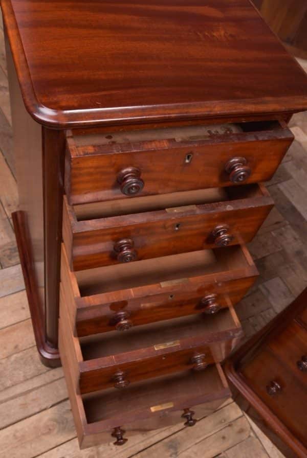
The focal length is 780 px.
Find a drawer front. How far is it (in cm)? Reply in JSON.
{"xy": [171, 162], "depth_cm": 130.9}
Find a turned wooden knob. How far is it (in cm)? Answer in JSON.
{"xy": [130, 181], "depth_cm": 128.5}
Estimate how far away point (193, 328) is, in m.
1.737
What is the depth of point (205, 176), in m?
1.371
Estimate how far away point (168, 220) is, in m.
1.376
